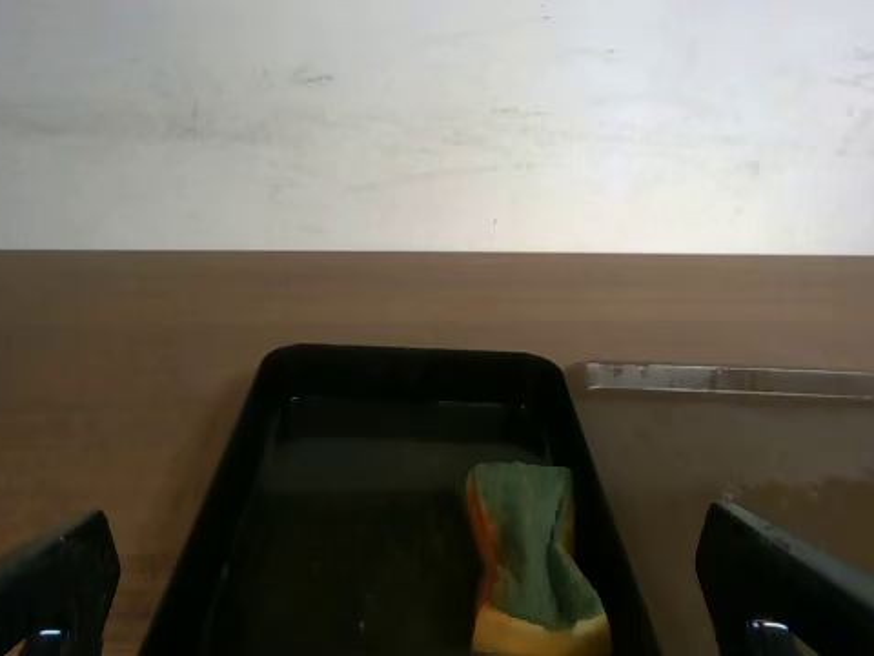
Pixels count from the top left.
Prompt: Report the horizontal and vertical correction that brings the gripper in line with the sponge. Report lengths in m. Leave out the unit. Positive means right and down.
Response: (0.053, 0.137)

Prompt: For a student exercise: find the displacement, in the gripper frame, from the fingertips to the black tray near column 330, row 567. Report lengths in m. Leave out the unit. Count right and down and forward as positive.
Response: (-0.039, 0.158, 0.137)

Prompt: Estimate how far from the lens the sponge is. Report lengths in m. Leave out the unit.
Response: 0.238

